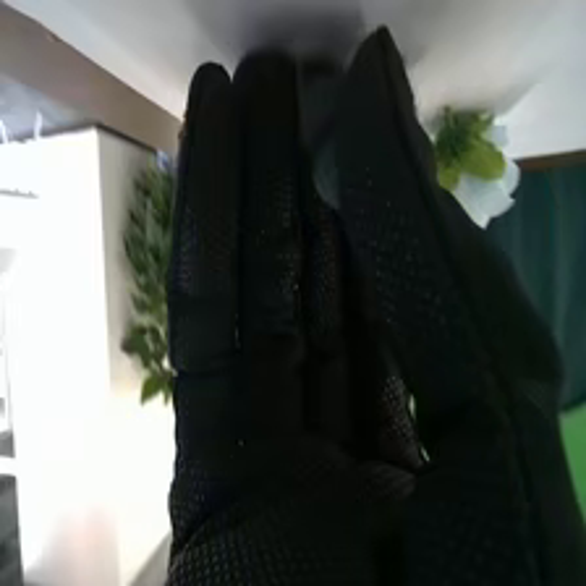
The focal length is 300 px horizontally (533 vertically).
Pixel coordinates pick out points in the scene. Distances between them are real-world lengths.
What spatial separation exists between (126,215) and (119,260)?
9.13 inches

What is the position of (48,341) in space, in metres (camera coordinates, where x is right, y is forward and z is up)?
(-2.040, 2.415, -0.233)

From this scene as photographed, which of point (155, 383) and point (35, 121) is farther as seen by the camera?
point (155, 383)

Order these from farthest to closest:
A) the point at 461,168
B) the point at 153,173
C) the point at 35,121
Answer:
the point at 153,173 > the point at 35,121 > the point at 461,168

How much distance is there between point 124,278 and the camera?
2538 millimetres

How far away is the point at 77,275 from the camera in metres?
2.38

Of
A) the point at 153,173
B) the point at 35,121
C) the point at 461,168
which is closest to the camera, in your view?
the point at 461,168

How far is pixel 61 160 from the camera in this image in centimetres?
233.7

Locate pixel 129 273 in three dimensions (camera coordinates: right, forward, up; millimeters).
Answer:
(-1463, 2586, 88)

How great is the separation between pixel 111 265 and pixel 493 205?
2799 millimetres

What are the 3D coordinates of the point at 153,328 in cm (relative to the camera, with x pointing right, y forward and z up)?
(-128.1, 264.3, -18.8)

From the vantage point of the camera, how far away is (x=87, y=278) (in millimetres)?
2375

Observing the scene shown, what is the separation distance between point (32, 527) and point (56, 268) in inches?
50.17

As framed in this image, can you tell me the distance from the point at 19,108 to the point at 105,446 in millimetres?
1499

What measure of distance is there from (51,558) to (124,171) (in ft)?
6.43

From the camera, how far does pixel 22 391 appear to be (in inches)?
96.11

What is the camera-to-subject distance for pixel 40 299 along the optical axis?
2.40m

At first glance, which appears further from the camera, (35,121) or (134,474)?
(134,474)

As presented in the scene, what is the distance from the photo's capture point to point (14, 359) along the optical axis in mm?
2426

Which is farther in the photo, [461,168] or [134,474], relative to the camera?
[134,474]

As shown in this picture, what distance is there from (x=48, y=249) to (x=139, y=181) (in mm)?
757

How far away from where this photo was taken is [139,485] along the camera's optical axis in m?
2.68

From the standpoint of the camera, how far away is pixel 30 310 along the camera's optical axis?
2405mm
